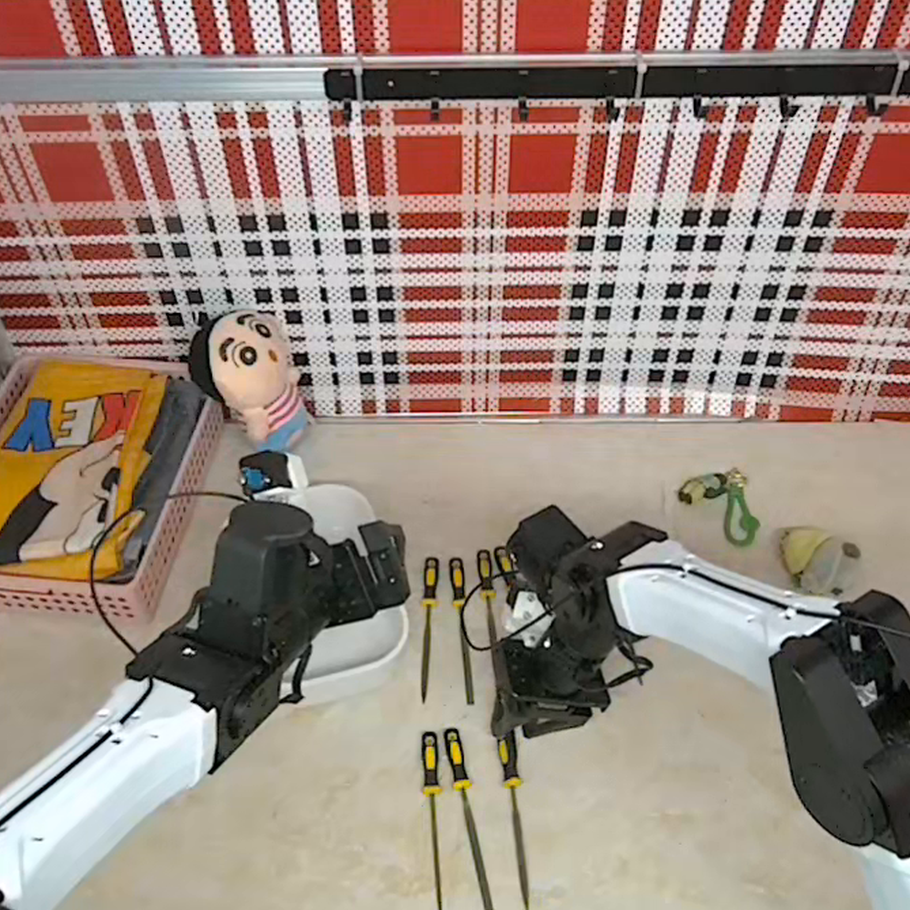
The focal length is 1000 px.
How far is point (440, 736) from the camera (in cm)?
96.3
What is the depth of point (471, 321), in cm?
119.3
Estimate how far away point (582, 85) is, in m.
0.910
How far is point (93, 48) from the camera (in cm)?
91.0
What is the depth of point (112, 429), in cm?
110.5
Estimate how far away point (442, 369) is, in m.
1.252
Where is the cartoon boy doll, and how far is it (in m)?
(238, 358), 1.104 m
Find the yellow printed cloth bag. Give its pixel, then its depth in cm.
(64, 475), 109.1 cm
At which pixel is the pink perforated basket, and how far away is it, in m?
(49, 484), 1.086 m
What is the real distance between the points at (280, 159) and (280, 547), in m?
0.531
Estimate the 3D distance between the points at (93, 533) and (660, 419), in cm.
69.8
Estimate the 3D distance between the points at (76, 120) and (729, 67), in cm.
61.9
